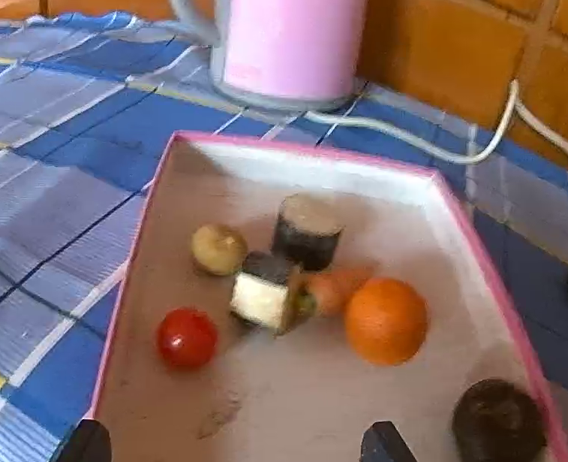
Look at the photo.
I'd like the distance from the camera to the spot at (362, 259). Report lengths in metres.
0.268 metres from the camera.
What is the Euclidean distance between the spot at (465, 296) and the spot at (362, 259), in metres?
Straight line: 0.066 metres.
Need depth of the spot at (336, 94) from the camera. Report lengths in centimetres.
Maybe 43.6 centimetres.
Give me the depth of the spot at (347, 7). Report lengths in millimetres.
Somewhere near 389 millimetres.
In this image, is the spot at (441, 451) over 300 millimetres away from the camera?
No.
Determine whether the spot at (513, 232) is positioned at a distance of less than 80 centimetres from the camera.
Yes.
